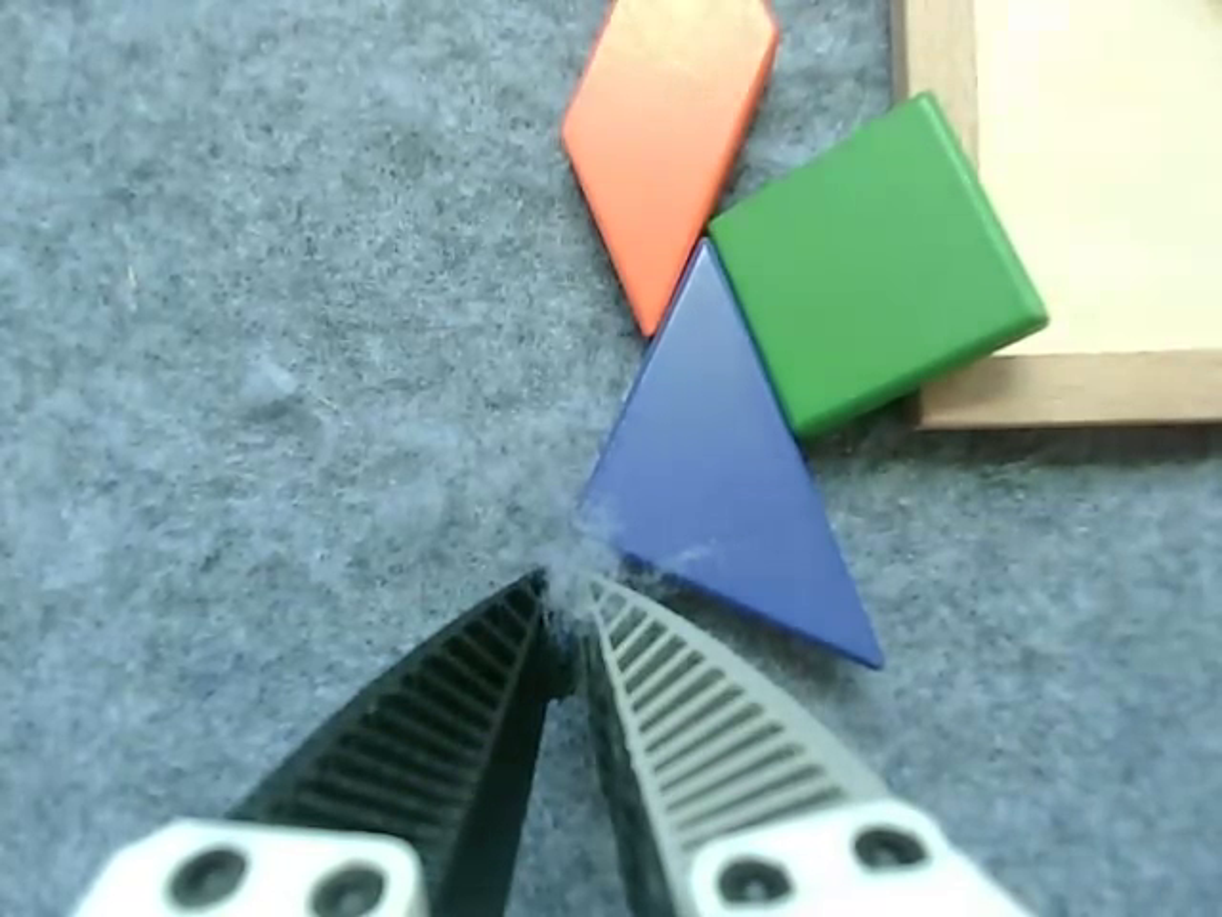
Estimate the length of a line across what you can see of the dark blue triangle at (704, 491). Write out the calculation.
Actual span: about 3.0 cm
Opposite edges: (602, 536), (798, 451)
Apparent span = sqrt((798 - 602)^2 + (536 - 451)^2) = 214 px
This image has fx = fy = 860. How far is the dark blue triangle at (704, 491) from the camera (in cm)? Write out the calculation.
Depth = focal length * actual span / apparent span = 860 * 3.0 / 214 = 12.1 cm
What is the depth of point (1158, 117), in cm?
12.6
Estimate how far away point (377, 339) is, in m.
0.137
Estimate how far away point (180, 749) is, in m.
0.135
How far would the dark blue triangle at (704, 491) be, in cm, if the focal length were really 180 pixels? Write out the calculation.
Depth = focal length * actual span / apparent span = 180 * 3.0 / 214 = 2.5 cm
